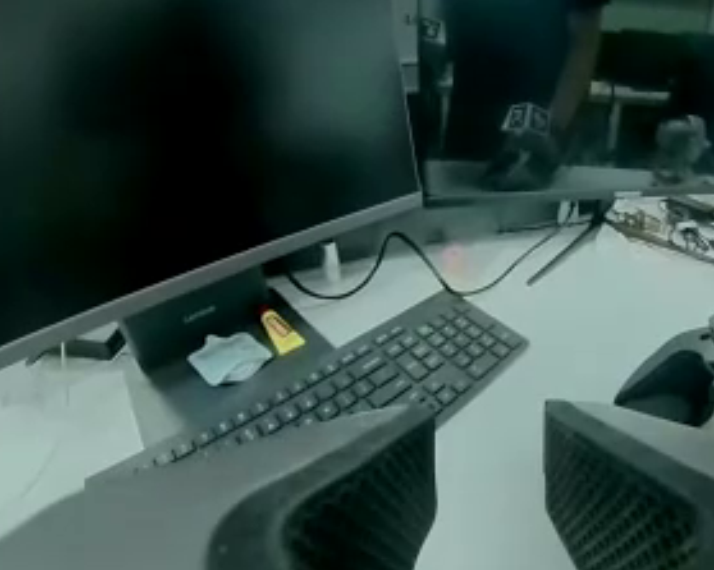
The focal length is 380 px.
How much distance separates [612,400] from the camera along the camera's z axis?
1.031 ft

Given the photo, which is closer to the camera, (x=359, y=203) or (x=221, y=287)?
(x=359, y=203)

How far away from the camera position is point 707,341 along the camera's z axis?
22.9cm

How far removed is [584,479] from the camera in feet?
0.270

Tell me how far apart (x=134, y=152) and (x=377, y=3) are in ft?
0.962

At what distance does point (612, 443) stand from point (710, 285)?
1.792ft

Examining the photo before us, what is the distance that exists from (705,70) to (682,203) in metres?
0.323

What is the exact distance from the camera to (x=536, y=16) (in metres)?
0.353

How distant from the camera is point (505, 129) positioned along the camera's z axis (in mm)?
441

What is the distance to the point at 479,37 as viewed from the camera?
0.381 metres

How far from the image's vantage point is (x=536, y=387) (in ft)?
1.159

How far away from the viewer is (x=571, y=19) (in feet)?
1.131

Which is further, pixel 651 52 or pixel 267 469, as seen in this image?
pixel 651 52

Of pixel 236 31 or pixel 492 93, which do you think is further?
pixel 492 93

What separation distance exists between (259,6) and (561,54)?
13.87 inches

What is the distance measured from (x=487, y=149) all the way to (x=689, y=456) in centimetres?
47.0

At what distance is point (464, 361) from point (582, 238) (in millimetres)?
352

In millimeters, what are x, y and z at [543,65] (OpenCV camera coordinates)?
(217, -272, 385)

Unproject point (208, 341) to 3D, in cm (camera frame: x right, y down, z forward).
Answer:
(-17.5, 6.7, 47.8)

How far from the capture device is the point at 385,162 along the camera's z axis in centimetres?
43.6

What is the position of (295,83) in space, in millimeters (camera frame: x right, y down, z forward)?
(-69, -193, 360)
